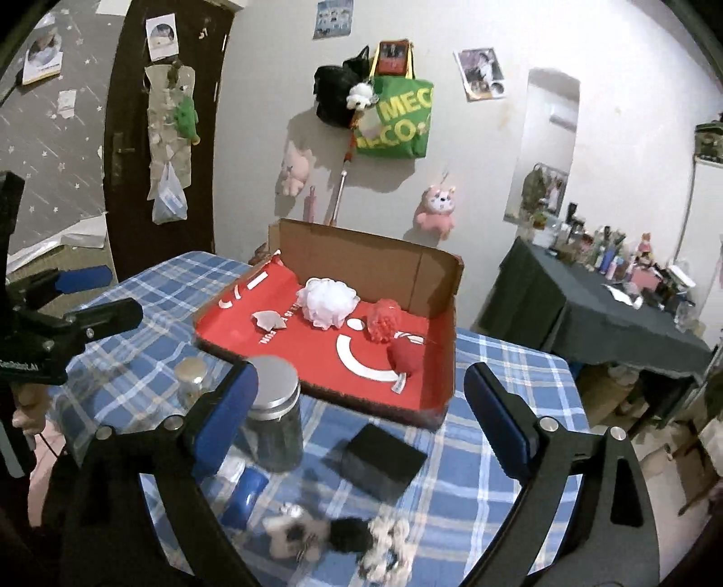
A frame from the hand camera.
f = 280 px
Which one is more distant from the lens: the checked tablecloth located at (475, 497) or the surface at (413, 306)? surface at (413, 306)
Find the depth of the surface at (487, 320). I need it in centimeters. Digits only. 136.8
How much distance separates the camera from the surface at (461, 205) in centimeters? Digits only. 125.2
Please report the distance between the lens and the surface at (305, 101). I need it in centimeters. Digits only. 122.4
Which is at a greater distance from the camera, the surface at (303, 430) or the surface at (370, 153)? surface at (370, 153)
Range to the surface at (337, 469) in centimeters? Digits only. 25.1
